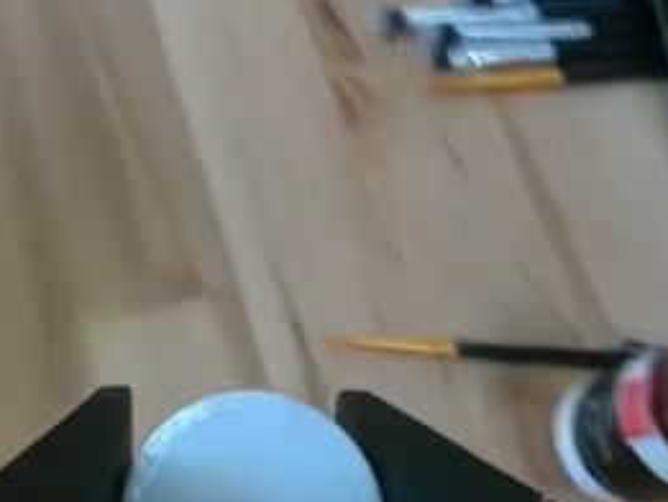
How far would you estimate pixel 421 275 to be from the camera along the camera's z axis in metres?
0.24

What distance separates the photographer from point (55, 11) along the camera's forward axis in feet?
0.80

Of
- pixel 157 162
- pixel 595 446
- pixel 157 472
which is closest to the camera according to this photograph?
pixel 157 472

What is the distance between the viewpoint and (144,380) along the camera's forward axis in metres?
0.21

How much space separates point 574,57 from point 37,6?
16.2 centimetres

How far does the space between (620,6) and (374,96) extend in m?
0.08

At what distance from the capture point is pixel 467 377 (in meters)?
0.23

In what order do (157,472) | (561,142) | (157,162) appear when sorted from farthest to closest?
(561,142) → (157,162) → (157,472)

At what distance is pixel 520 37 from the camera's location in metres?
0.27

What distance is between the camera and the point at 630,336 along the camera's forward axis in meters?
0.24

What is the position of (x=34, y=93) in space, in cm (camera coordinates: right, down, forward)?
(-8.7, -4.6, 23.3)

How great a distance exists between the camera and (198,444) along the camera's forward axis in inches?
3.31

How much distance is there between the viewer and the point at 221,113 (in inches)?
9.55

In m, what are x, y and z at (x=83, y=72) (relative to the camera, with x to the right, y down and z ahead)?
(-0.074, -0.053, 0.238)

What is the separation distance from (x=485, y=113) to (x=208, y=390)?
11.8cm

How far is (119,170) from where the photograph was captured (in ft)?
0.75

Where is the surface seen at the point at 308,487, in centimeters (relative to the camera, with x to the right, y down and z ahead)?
(-0.3, 2.4, 8.4)

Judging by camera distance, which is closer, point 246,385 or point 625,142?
point 246,385

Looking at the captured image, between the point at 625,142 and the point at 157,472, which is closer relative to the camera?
the point at 157,472

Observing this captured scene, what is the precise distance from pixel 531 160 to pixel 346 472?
18.6cm

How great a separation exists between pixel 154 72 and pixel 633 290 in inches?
5.84

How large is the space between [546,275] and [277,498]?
174 millimetres

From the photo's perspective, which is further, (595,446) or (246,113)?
(246,113)
